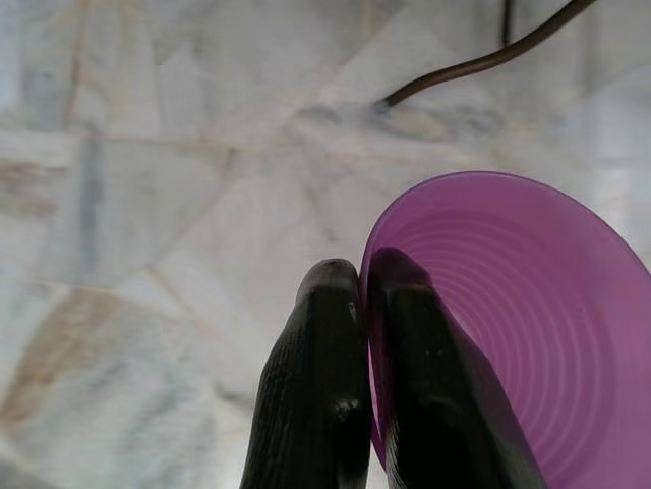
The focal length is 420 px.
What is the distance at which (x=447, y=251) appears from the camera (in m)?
0.132

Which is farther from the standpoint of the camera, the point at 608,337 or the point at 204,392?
the point at 204,392

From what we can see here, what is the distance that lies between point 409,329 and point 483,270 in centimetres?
7.7

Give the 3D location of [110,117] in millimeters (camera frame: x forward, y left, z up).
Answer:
(922, 491, 286)

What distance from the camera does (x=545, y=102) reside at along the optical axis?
82.5cm

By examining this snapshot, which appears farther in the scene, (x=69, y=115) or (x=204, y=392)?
(x=69, y=115)

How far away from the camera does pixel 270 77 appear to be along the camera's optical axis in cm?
88.7

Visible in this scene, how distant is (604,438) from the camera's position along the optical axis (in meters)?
0.101

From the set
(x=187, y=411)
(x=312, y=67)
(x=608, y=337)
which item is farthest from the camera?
(x=312, y=67)

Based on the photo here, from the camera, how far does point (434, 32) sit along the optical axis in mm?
865

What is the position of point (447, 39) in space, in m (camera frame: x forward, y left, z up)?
(0.859, -0.239, 0.428)

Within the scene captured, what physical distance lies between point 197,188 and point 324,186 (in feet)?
0.857

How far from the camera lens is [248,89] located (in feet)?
2.910

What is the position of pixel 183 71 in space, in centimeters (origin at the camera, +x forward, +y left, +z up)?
(92.2, 32.8, 38.8)

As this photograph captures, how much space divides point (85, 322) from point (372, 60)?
0.783 m

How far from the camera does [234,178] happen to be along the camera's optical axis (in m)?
0.845

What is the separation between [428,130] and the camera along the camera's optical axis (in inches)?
32.34

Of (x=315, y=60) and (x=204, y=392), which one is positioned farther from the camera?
(x=315, y=60)

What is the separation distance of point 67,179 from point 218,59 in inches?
16.48

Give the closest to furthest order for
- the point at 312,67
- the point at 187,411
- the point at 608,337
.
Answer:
the point at 608,337
the point at 187,411
the point at 312,67

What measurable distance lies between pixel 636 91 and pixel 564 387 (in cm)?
95.0

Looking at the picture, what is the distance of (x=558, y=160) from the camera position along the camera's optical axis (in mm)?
805

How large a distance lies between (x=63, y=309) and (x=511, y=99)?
0.984 m
